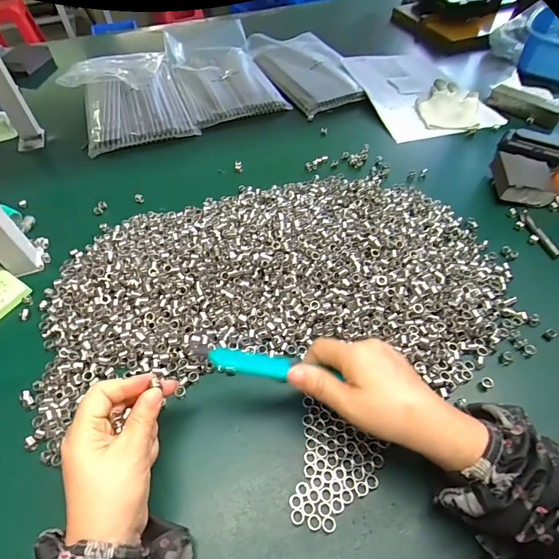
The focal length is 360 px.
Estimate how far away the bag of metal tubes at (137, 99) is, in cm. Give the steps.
Endpoints: (55, 81), (164, 56)
Real size ≈ 21.5 cm
Size in pixels = sqrt((164 - 55)^2 + (81 - 56)^2) = 112 px
Depth = focal length * real size / size in pixels = 360 * 21.5 / 112 = 69.1 cm
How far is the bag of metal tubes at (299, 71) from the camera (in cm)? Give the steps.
Endpoints: (254, 33), (329, 110)
Real size ≈ 22.6 cm
Size in pixels = sqrt((329 - 254)^2 + (110 - 33)^2) = 107 px
Depth = focal length * real size / size in pixels = 360 * 22.6 / 107 = 76.0 cm
